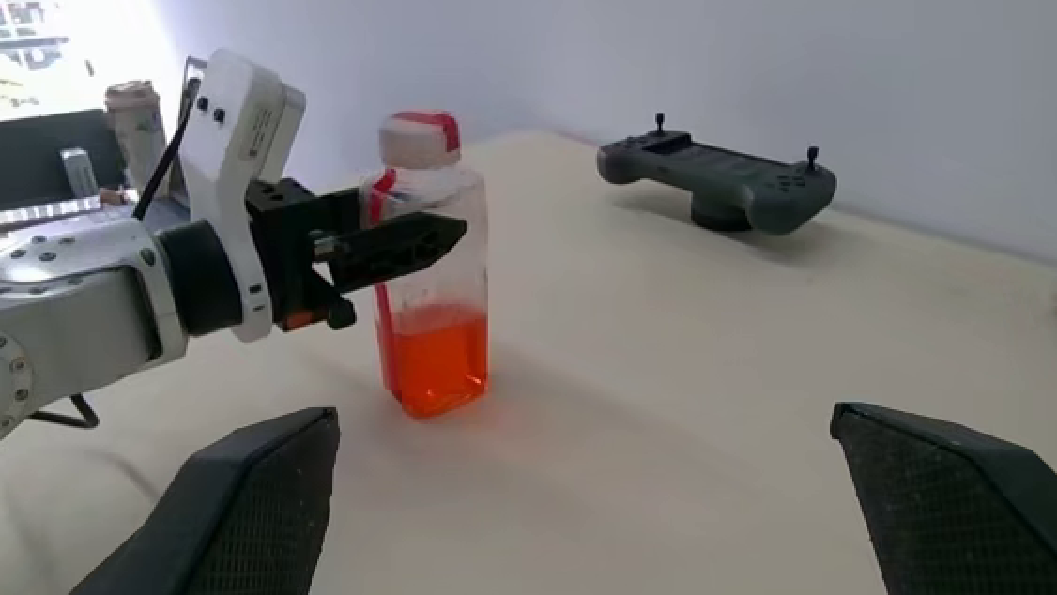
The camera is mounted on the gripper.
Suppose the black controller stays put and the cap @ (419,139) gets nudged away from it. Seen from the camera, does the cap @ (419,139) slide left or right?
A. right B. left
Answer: B
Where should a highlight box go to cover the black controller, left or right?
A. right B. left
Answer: A
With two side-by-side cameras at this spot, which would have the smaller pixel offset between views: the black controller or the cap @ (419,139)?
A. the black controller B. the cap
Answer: A
